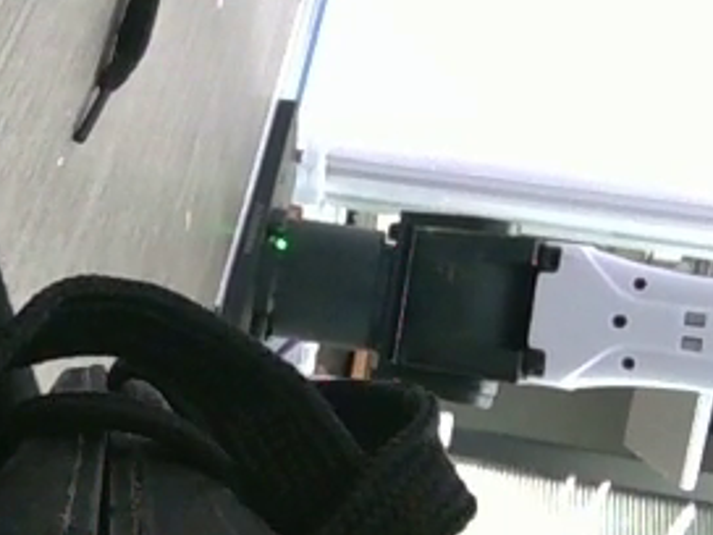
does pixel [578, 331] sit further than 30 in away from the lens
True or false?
False
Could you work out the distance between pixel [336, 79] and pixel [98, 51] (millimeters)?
628 mm
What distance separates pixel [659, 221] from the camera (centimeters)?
90.9 cm
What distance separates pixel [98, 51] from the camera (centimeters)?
27.1 cm
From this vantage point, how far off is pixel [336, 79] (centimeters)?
89.1 cm
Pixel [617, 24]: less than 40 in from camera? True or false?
True
